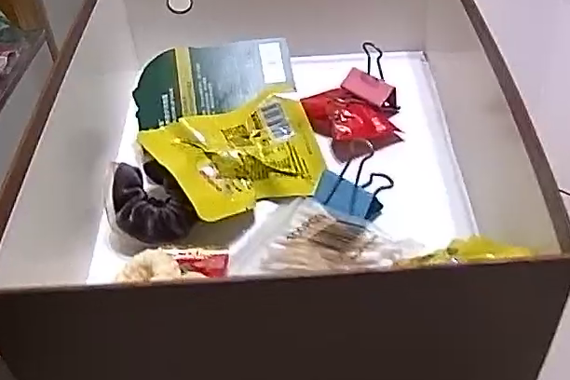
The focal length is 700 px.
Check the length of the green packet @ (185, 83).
about 0.111 m
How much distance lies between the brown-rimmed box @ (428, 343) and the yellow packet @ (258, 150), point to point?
about 0.200 m
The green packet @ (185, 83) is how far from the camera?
about 0.463 m
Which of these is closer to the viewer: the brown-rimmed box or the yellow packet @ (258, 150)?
the brown-rimmed box
